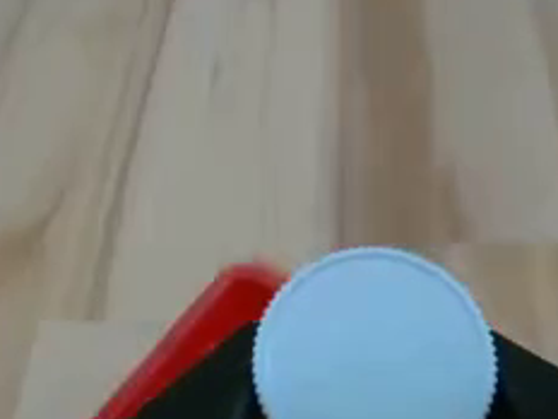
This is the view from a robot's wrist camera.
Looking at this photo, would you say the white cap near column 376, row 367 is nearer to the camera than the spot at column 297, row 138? yep
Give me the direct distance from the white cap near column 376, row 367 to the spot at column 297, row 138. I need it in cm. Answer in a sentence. The 3D distance between the white cap near column 376, row 367 and the spot at column 297, row 138 comes to 23.1 centimetres.
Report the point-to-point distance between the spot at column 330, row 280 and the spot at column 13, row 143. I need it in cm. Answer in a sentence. Measured in 3D, the distance from the spot at column 330, row 280 to the spot at column 13, row 143 is 26.6 centimetres.
